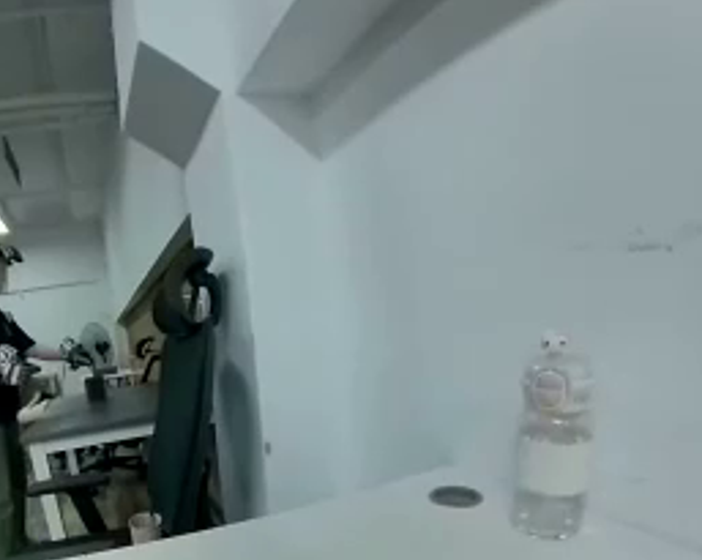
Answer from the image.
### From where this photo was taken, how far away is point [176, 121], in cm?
96.8

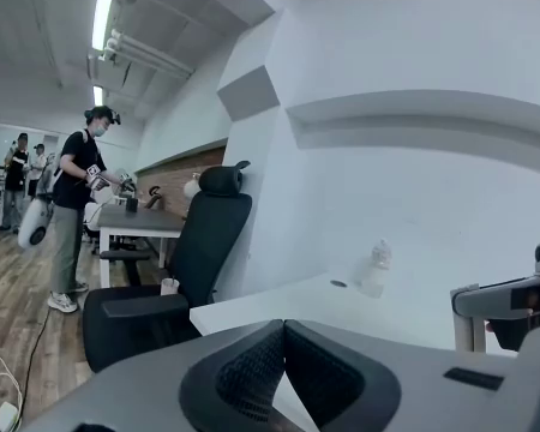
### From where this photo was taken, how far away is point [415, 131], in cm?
53.9

